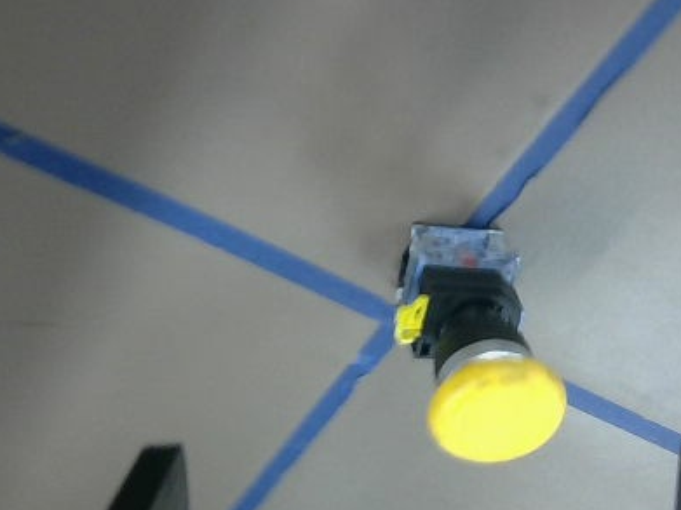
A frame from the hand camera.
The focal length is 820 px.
**Question:** Tell me the distance between the spot at pixel x=490, y=44 and the spot at pixel x=624, y=441. Report lengths in centimetres. Number only.
**Answer:** 19.8

**Question:** Tell me the distance from the camera to the spot at pixel x=354, y=373. Report lengths in centimetres. Number only.
**Answer:** 31.4

**Question:** Depth of the spot at pixel x=309, y=98 from the viewer? Report lengths in centimetres. Number only.
**Answer:** 24.9

**Question:** distance camera the spot at pixel x=486, y=235
Report lengths in centimetres. Number only.
**Answer:** 28.1

**Question:** What's the depth to the spot at pixel x=359, y=39? Report lengths in centimetres. Number only.
**Answer:** 24.0

**Question:** Now determine: the spot at pixel x=310, y=291 or the spot at pixel x=490, y=44, which is farther from the camera?
**Answer:** spot at pixel x=310, y=291

**Question:** The spot at pixel x=624, y=441 is how far from the camera? Report lengths in centimetres. Number only.
**Answer:** 35.3

